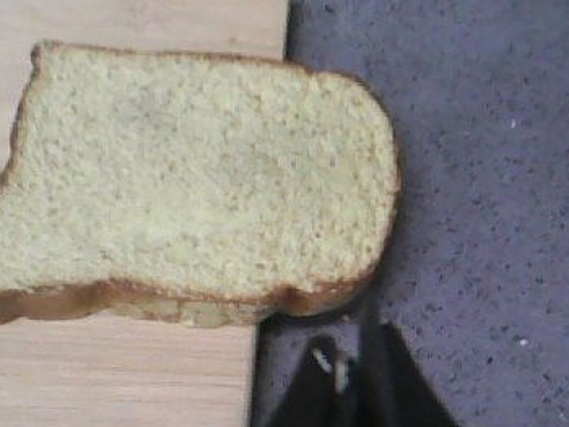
nearer of point 482,117 and point 125,184: point 125,184
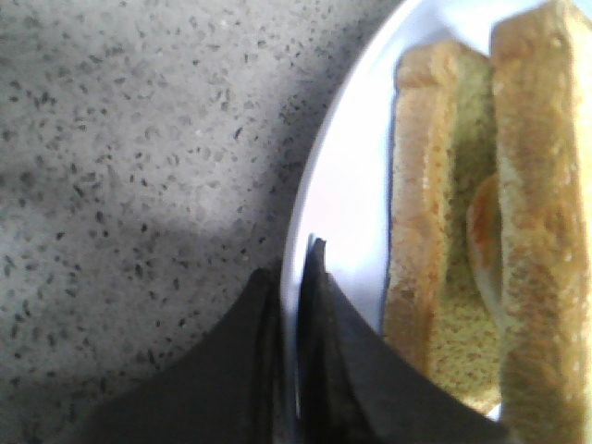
nearer of point 452,30 and point 181,351: point 181,351
